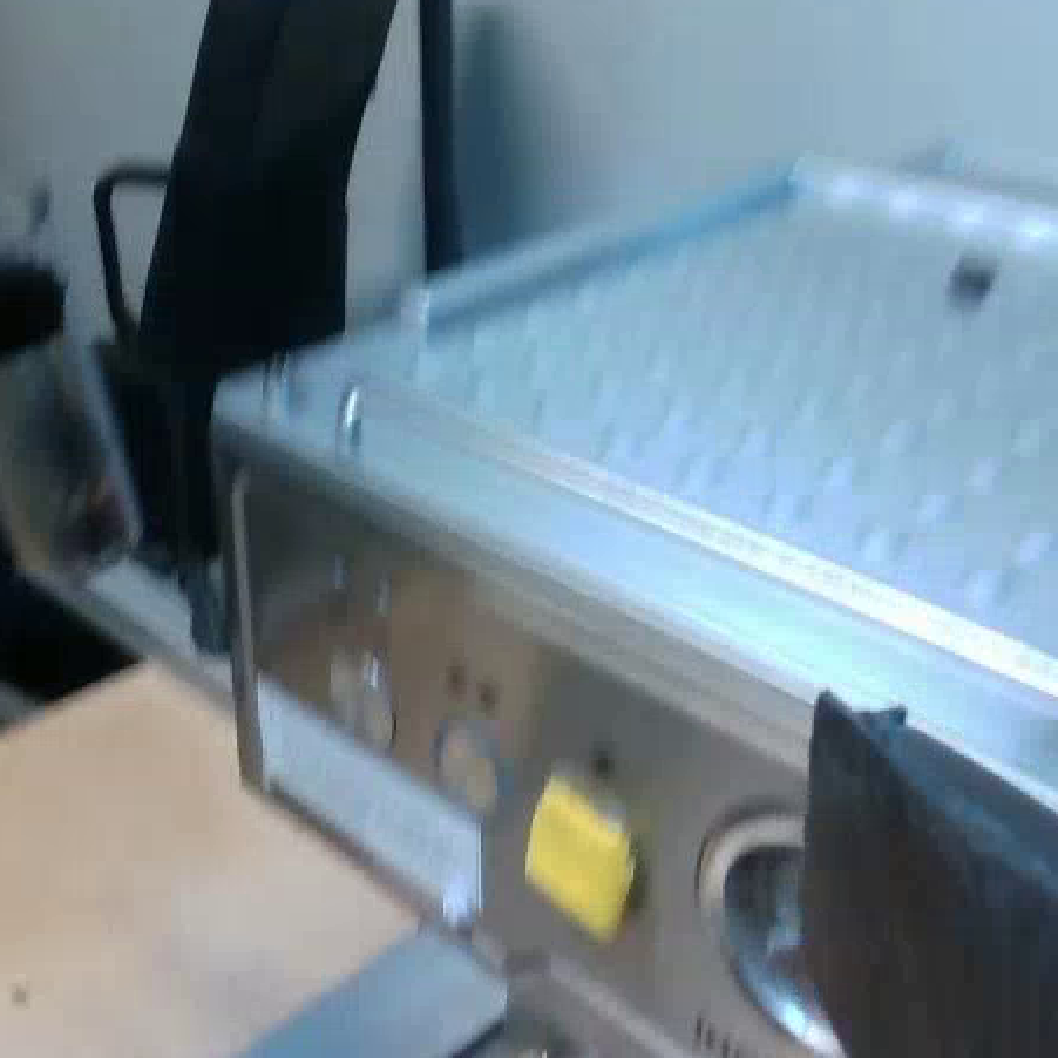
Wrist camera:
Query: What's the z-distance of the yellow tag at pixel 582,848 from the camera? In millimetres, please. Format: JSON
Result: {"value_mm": 240}
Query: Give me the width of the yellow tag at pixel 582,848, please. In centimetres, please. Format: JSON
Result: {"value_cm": 2.1}
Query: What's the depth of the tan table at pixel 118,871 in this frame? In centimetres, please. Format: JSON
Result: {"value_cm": 64.2}
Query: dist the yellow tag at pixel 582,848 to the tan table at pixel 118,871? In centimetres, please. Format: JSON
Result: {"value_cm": 43.8}
